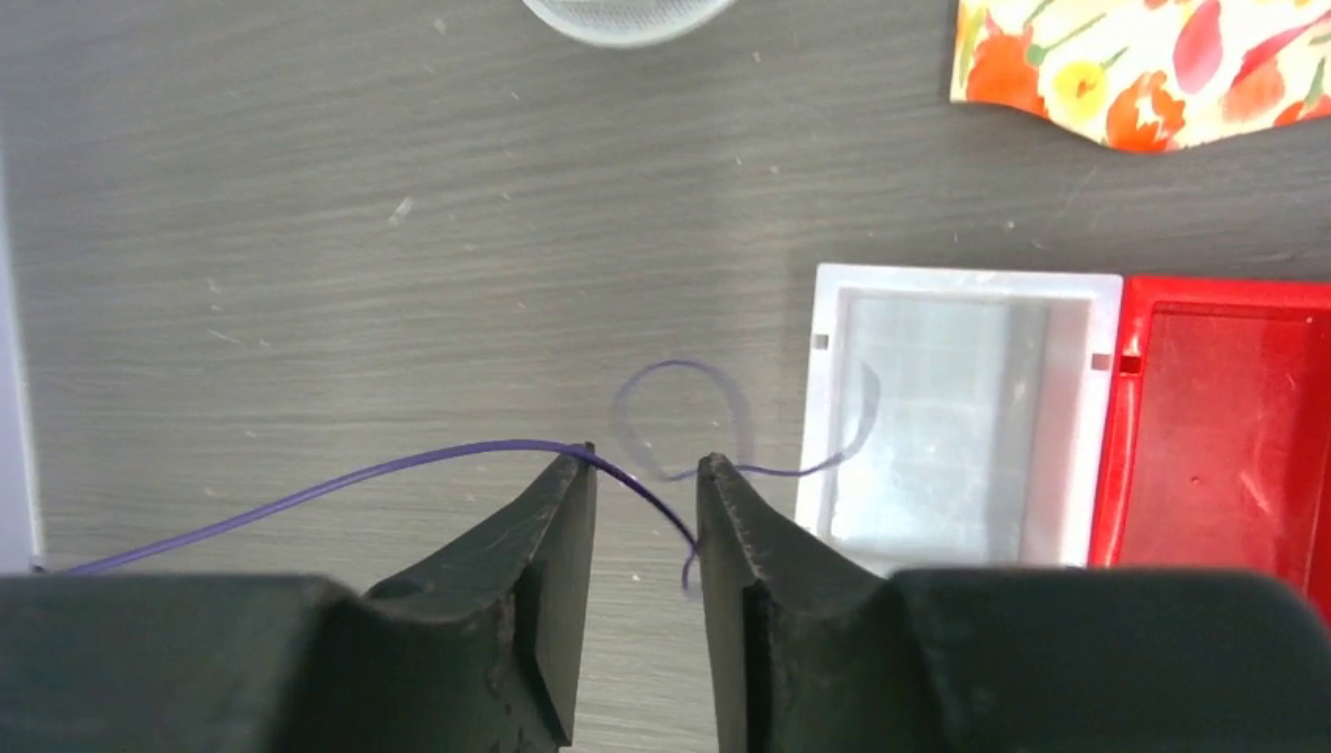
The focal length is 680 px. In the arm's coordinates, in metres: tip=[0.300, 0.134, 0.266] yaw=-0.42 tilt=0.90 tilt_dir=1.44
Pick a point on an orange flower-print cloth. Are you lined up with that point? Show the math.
Orange flower-print cloth: pixel (1157, 74)
Spot straight below the gripper: (800, 405)
Gap right in the image ≈ 0.161 m
Gap up in the image ≈ 0.151 m
Image right, in the arm's axes = (cos(yaw), sin(yaw)) = (cos(-0.42), sin(-0.42)) = (0.913, -0.408)
Image up, in the arm's axes = (-sin(yaw), cos(yaw)) = (0.408, 0.913)
Move = gap right × image right + gap up × image up = 0.161 × (0.913, -0.408) + 0.151 × (0.408, 0.913) = (0.209, 0.072) m
Target = tip + move = (0.300, 0.134) + (0.209, 0.072) = (0.509, 0.206) m
Distance to move = √(0.209² + 0.072²) = 0.221 m
Lined up (within 0.02 m)? 0.221 ≥ 0.02, so no
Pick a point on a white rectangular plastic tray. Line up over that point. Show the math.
White rectangular plastic tray: pixel (962, 490)
Spot straight below the gripper: (800, 405)
Gap right in the image ≈ 0.087 m
Gap up in the image ≈ -0.045 m
Image right, in the arm's axes = (cos(yaw), sin(yaw)) = (cos(-0.42), sin(-0.42)) = (0.913, -0.408)
Image up, in the arm's axes = (-sin(yaw), cos(yaw)) = (0.408, 0.913)
Move = gap right × image right + gap up × image up = 0.087 × (0.913, -0.408) + (-0.045) × (0.408, 0.913) = (0.061, -0.077) m
Target = tip + move = (0.300, 0.134) + (0.061, -0.077) = (0.361, 0.057) m
Distance to move = √(0.061² + (-0.077)²) = 0.098 m
Lined up before moving (within 0.02 m)? 0.098 ≥ 0.02, so no
